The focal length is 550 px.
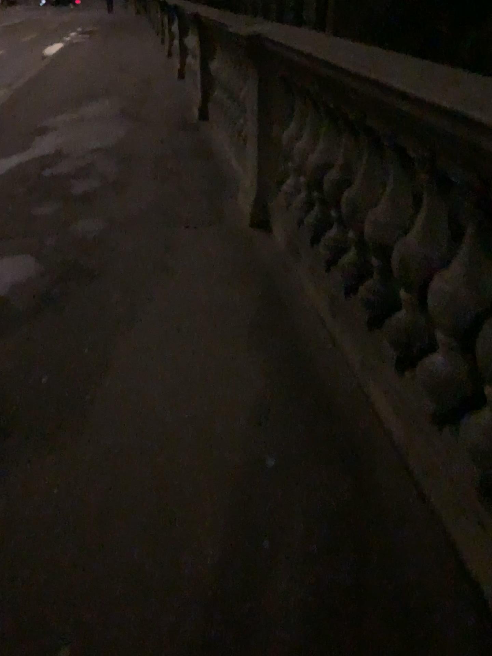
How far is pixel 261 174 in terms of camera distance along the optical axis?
131 inches

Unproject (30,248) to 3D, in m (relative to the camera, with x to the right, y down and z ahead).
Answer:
(-1.27, -0.43, 3.25)

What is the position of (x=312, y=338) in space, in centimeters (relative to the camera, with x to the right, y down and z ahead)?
(29, 7, 235)

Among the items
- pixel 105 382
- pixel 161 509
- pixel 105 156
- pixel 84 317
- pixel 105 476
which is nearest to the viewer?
pixel 161 509

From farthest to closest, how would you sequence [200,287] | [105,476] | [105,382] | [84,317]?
[200,287], [84,317], [105,382], [105,476]

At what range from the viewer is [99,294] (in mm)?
2719

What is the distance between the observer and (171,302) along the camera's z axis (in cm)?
263

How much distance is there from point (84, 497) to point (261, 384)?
76cm

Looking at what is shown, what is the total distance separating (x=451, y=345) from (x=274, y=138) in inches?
79.7

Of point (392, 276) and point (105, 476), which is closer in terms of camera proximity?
point (105, 476)

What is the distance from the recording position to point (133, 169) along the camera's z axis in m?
4.59

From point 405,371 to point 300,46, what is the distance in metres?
1.45

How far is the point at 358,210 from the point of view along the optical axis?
2.19m

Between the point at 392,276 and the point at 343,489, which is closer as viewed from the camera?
the point at 343,489

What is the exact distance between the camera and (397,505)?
159 cm

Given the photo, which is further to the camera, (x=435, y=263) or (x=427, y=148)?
(x=435, y=263)

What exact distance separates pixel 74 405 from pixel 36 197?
2.53 m

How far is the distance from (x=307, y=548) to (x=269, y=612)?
0.68 ft

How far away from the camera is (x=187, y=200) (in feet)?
12.9

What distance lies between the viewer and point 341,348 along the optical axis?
2.23 meters

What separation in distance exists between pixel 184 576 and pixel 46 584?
349 millimetres

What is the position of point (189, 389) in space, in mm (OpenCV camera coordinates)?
(-207, 257, 2055)

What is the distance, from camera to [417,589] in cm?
136
